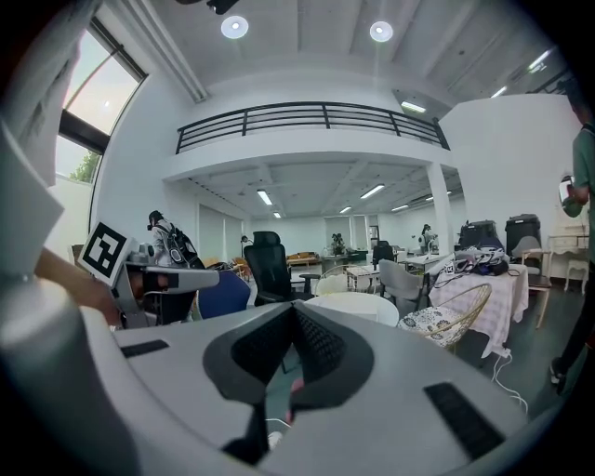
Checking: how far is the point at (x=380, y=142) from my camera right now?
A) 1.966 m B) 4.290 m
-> A)
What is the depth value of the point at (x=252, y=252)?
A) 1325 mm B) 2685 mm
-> A)
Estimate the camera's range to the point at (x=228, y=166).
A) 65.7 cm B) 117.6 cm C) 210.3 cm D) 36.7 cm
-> C)
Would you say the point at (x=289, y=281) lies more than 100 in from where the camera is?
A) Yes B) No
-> B)
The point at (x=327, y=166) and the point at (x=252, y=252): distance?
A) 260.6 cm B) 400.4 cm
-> A)
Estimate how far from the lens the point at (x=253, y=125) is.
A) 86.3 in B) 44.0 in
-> A)
